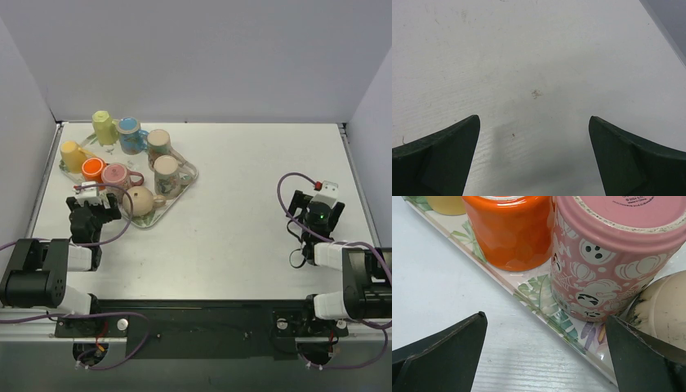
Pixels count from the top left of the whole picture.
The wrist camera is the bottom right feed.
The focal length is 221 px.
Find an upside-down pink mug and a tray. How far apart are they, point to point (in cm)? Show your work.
Upside-down pink mug: pixel (620, 241), depth ≈ 11.4 cm
Tray: pixel (542, 294), depth ≈ 22.5 cm
Gap across the image ≈ 5.3 cm
Depth gap = 22.5 - 11.4 = 11.1 cm
Straight-line distance = √(gap across the image² + depth gap²) = √(5.3² + 11.1²) = 12.3 cm
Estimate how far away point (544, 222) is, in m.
0.193
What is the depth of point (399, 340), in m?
0.201
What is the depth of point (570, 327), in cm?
21.0
